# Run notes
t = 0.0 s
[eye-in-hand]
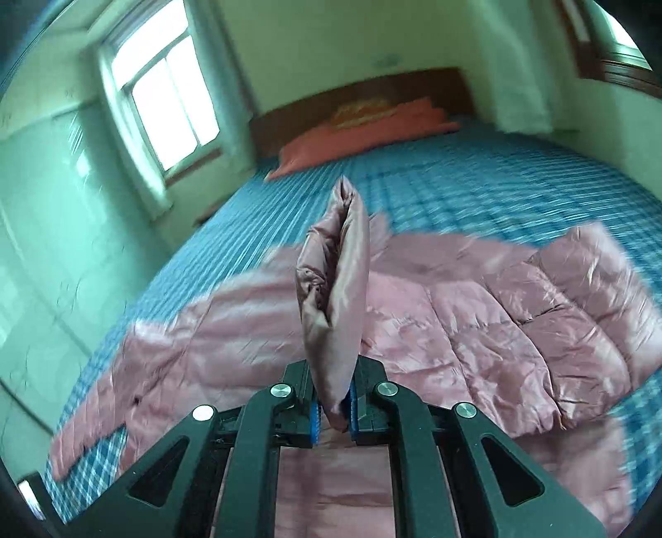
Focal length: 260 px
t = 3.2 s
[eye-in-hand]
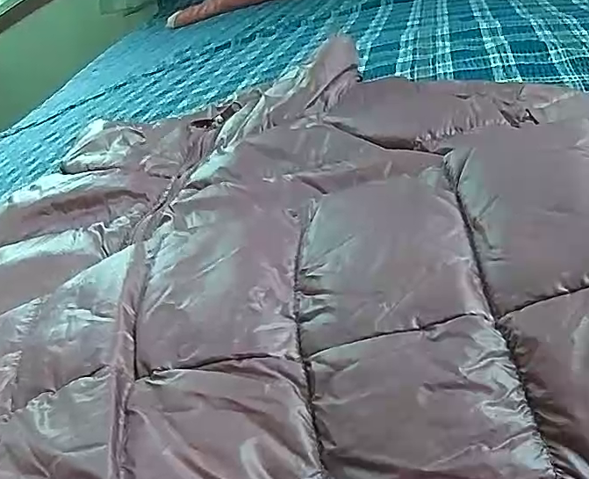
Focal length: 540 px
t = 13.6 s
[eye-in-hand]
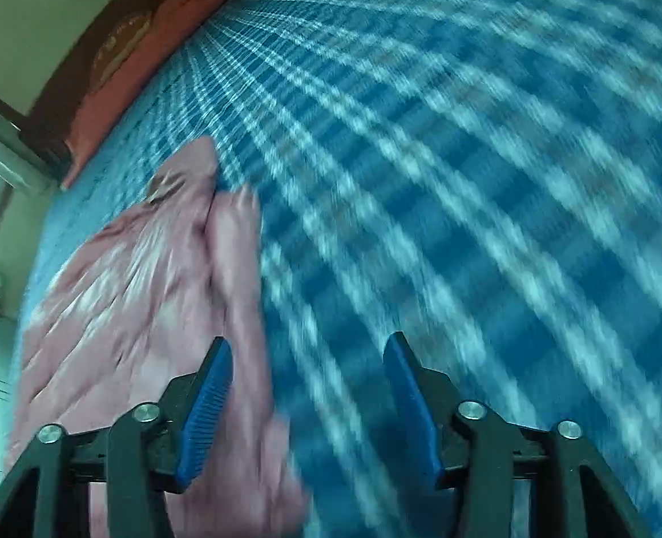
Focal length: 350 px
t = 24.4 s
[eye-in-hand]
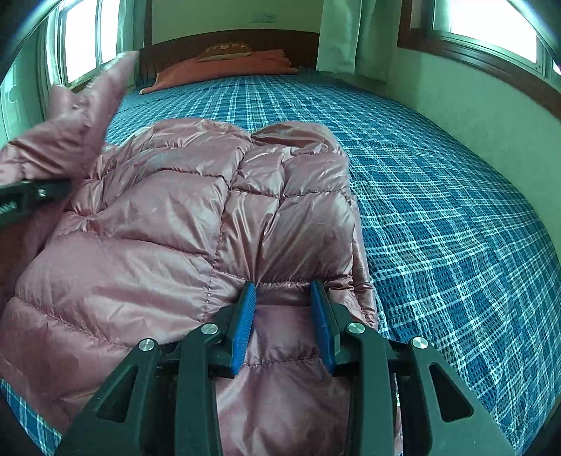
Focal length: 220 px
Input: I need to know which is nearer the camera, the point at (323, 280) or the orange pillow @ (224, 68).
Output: The point at (323, 280).
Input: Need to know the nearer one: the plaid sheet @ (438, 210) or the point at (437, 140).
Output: Going with the plaid sheet @ (438, 210).
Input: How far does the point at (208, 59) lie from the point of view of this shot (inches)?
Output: Approximately 40.6 inches.
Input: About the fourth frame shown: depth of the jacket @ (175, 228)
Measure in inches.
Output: Depth: 4.4 inches.
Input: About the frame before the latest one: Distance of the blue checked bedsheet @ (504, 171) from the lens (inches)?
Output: About 5.9 inches from the camera.
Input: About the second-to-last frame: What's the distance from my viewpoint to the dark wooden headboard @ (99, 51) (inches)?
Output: The camera is 40.8 inches from the dark wooden headboard @ (99, 51).
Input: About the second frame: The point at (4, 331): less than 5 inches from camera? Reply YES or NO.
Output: NO
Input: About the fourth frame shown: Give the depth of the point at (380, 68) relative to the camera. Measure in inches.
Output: Its depth is about 28.6 inches.
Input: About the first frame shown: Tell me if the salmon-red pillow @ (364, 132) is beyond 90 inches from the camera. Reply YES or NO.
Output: NO
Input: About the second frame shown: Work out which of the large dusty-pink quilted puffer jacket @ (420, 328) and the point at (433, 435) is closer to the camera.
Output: The point at (433, 435) is closer.
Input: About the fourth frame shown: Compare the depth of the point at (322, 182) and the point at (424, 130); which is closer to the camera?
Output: I'd say the point at (322, 182).
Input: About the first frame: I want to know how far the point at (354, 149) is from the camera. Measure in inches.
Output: 43.9 inches.
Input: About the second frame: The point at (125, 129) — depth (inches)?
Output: 14.5 inches from the camera.
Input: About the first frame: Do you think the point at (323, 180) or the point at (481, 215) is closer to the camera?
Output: The point at (481, 215) is nearer.
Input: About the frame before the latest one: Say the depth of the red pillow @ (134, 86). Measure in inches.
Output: About 41.1 inches from the camera.
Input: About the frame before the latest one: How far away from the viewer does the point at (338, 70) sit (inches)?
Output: The camera is 10.7 inches from the point at (338, 70).
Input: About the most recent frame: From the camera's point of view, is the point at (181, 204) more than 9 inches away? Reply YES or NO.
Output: NO
